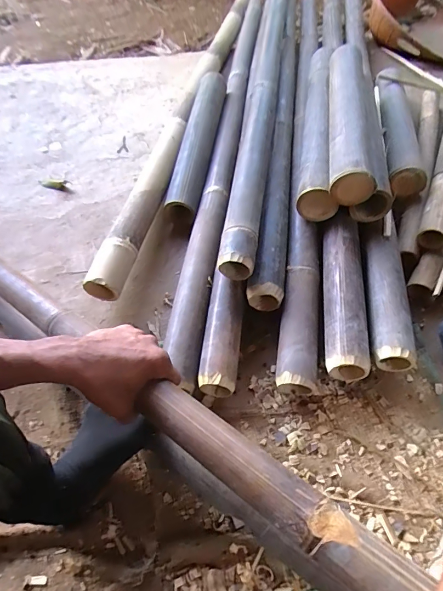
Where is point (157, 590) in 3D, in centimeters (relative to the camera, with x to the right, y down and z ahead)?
(-8.6, 39.9, 49.2)

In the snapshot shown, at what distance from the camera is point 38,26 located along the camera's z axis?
161.9cm

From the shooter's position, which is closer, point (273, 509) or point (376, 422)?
point (273, 509)

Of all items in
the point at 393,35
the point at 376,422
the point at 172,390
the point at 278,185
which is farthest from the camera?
the point at 393,35

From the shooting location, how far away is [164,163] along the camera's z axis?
0.877 meters

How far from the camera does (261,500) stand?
0.338 meters

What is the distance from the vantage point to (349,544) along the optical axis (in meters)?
0.304

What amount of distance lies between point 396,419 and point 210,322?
344 mm

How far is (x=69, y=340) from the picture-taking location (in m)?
0.386

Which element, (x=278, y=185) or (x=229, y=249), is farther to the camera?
(x=278, y=185)

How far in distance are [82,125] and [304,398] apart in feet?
3.248

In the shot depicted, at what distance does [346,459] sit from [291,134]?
0.770 m

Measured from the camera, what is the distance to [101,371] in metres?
0.376

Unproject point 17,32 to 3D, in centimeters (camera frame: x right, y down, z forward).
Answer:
(-93.4, -120.8, 166.8)

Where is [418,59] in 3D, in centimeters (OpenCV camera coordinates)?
(63.6, -76.4, 117.7)

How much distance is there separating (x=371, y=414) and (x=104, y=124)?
105.3cm

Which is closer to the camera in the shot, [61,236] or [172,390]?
[172,390]

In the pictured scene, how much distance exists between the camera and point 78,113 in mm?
1131

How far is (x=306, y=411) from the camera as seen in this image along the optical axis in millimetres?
608

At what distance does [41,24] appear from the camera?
155.5cm

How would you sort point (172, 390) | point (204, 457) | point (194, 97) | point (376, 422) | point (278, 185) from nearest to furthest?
point (204, 457), point (172, 390), point (376, 422), point (278, 185), point (194, 97)

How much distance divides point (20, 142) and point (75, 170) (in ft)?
0.728

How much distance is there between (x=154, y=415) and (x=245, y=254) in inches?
12.95
